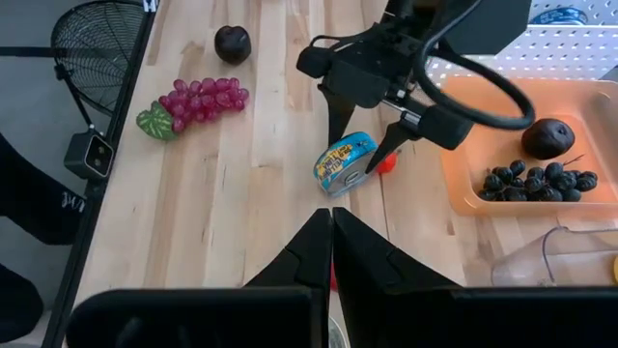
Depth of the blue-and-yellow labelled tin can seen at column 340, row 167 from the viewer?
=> 34.8 centimeters.
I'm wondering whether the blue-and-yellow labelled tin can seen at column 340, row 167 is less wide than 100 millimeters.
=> yes
